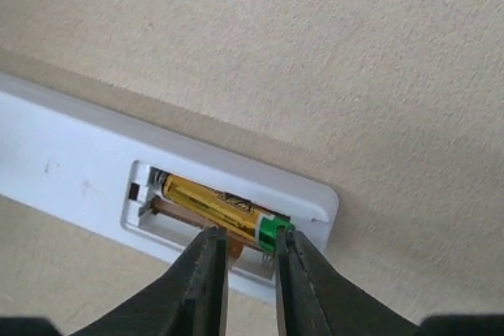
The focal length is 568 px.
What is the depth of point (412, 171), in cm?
17.0
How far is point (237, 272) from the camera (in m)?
0.169
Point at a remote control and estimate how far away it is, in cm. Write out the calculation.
Location: (48, 155)
Endpoints: (91, 230), (131, 118)
Span in the image = sqrt((131 - 91)**2 + (230 - 118)**2) = 119 px
Actual span ~ 3.8 cm
Depth = focal length * actual span / span in the image = 568 * 3.8 / 119 = 18.1 cm
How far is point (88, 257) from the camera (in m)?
0.209
